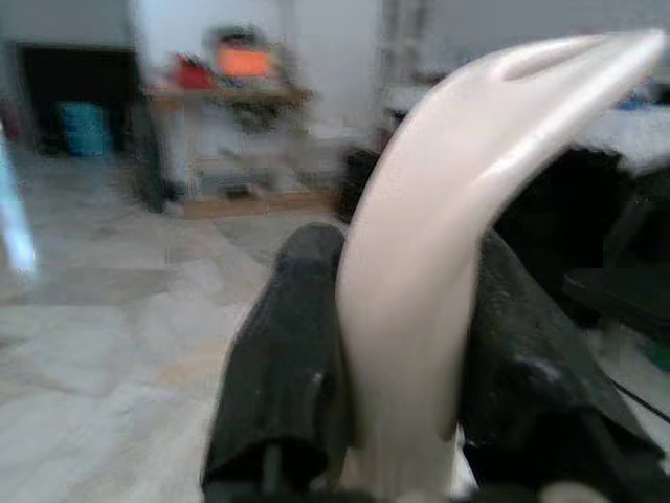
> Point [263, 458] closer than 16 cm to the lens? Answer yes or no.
yes
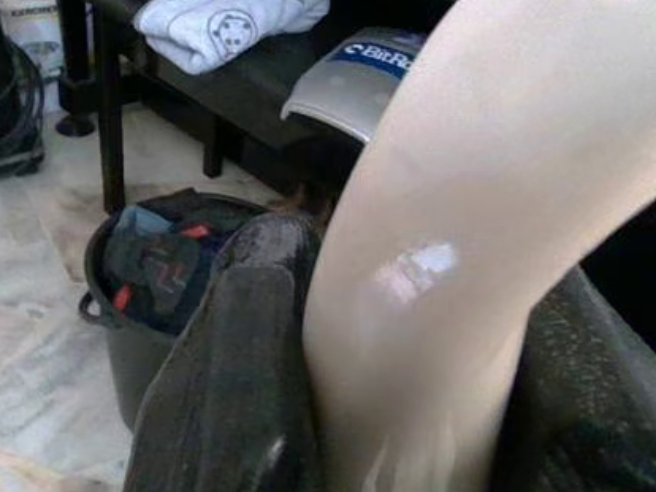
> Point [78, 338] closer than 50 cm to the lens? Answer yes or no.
no
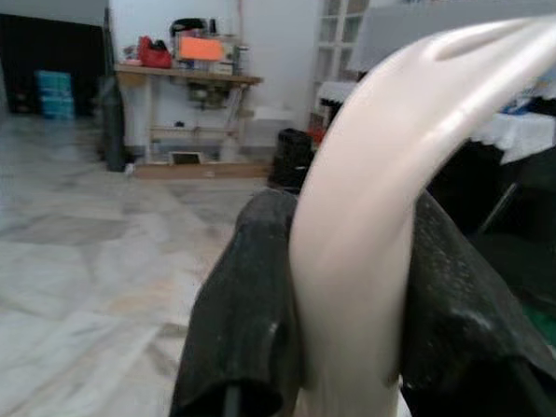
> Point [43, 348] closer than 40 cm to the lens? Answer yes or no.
no
